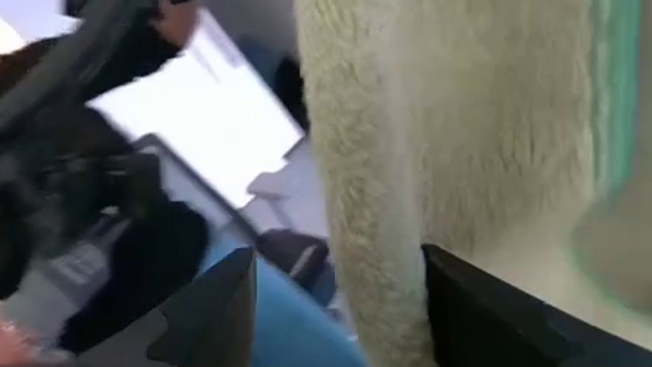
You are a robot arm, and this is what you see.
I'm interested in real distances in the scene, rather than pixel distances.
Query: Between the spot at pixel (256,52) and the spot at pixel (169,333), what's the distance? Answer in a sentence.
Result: The vector from the spot at pixel (256,52) to the spot at pixel (169,333) has a length of 3989 millimeters.
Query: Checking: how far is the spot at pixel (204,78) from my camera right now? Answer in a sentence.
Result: The depth of the spot at pixel (204,78) is 3462 millimeters.
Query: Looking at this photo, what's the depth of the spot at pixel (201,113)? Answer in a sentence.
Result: Looking through the camera, the spot at pixel (201,113) is about 3396 millimeters away.
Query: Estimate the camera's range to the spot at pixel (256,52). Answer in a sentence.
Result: The spot at pixel (256,52) appears at a camera distance of 3859 millimeters.
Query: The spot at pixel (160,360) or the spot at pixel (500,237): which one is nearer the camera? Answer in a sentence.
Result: Looking at the spot at pixel (160,360) and the spot at pixel (500,237), the camera sits closer to the spot at pixel (160,360).
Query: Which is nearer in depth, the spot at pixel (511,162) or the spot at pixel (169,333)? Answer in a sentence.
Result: Of the spot at pixel (511,162) and the spot at pixel (169,333), the camera is closer to the spot at pixel (169,333).
